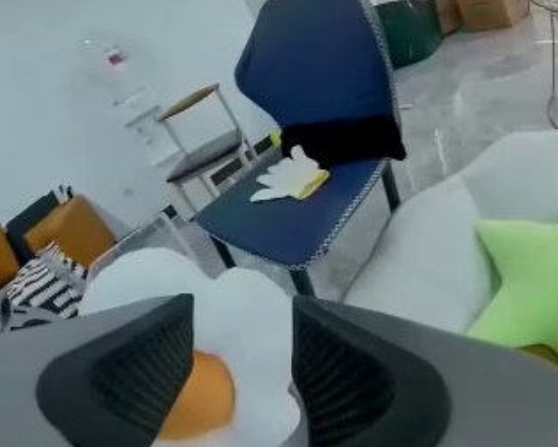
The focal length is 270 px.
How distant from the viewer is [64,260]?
3.263 feet

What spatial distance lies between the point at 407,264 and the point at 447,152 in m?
0.881

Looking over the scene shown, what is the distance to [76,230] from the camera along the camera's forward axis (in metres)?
1.143

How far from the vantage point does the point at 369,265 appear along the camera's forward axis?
0.537 metres

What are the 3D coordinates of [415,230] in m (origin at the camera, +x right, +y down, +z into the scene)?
(0.265, 0.020, 0.506)

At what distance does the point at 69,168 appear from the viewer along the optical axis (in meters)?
1.355

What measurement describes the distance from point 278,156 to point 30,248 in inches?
63.75

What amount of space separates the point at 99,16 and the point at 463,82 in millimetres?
2475

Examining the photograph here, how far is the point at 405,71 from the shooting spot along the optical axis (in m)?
2.141

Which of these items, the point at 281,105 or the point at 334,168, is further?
the point at 281,105

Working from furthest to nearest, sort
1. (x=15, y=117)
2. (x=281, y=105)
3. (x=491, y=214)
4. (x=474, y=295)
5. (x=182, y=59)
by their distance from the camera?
(x=182, y=59) → (x=15, y=117) → (x=281, y=105) → (x=491, y=214) → (x=474, y=295)

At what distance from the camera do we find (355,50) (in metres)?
0.438

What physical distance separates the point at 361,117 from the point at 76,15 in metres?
1.846

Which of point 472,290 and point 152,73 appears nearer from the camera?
point 472,290

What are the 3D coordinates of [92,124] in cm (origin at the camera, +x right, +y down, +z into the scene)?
(-116.3, -58.5, 134.7)

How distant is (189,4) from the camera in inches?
55.93

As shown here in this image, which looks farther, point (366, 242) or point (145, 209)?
point (145, 209)

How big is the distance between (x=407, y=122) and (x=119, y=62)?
1728 mm

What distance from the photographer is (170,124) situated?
4.215 feet

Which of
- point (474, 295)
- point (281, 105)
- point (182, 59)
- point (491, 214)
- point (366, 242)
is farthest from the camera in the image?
point (182, 59)

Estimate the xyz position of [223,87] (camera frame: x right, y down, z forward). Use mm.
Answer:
(-395, -987, 1749)

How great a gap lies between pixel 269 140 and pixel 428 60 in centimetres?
175.9

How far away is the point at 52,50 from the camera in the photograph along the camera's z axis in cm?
105.2
